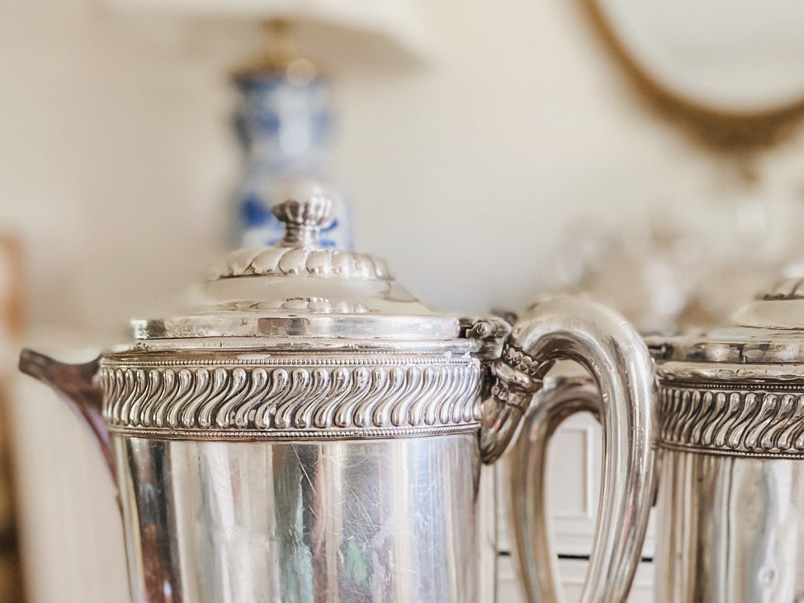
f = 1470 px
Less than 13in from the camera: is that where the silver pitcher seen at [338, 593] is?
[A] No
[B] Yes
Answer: [A] No
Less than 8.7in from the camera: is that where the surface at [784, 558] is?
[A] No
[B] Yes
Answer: [A] No
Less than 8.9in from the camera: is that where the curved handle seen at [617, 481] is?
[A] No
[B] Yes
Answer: [A] No
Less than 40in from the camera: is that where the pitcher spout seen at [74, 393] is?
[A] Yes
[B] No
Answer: [A] Yes
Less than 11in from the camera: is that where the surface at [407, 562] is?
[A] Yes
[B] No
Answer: [B] No
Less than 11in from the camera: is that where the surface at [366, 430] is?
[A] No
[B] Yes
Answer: [A] No
